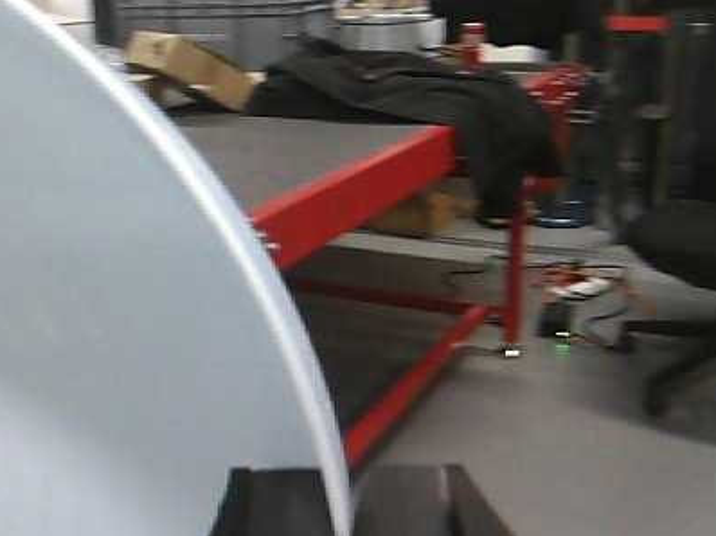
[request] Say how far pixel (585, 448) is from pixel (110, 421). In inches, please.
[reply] Approximately 82.6 inches.
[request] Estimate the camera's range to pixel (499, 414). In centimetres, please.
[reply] 230.2 centimetres from the camera.
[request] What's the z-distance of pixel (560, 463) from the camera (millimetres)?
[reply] About 2065 millimetres from the camera.
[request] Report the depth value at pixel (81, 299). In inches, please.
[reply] Close to 5.5 inches.
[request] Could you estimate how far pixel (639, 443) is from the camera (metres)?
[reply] About 2.145 metres.
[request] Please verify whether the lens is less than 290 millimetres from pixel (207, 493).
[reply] yes
